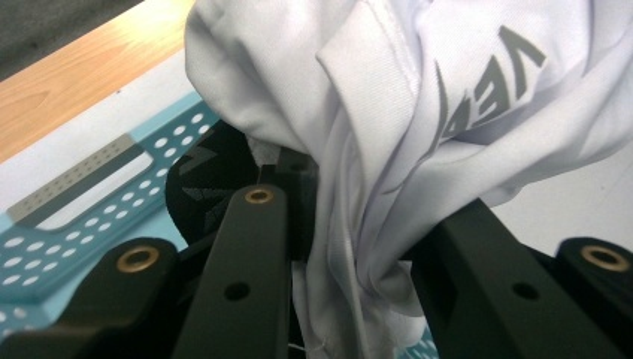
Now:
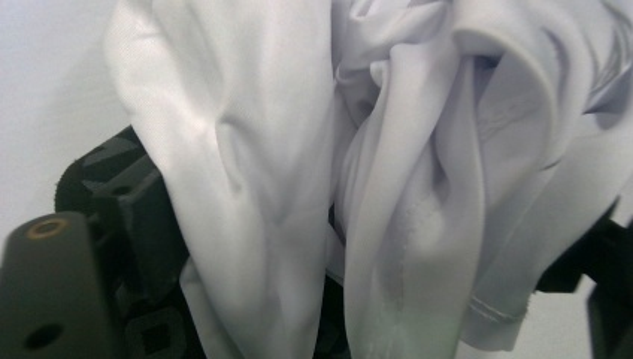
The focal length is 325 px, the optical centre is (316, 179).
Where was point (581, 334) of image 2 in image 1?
[563, 219]
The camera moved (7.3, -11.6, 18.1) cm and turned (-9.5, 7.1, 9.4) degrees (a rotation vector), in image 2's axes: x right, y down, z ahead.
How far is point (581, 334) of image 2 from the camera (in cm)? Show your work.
In image 1: (563, 219)
Lens distortion: small
With the camera's turn undone = (563, 219) rotated by (9.5, -7.1, -9.4) degrees = (504, 129)
Parallax in y = 129 - 334 = -205 px
Pixels from centre = 129 - 179 = -50 px
Depth = (focal length * move down - pixels from centre * move ahead) / parallax = (325 * (-11.6) - (-50) * 18.1) / (-205) = (-3770 - (-905)) / (-205) = -2865 / (-205) = 14.0 cm
